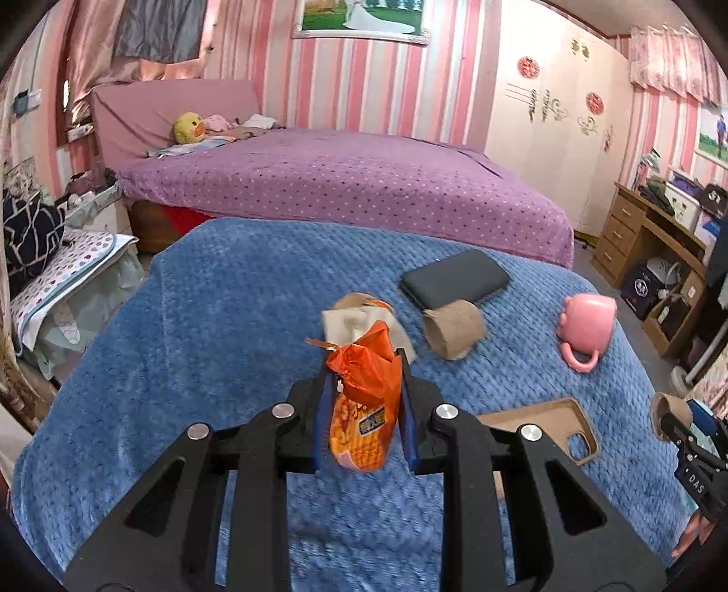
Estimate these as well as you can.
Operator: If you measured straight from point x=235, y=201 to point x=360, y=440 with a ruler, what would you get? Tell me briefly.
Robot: It comes to 41.4 in.
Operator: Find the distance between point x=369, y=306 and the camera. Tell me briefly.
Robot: Maybe 9.6 in.
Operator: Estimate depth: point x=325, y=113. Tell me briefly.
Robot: I'd say 94.5 in.
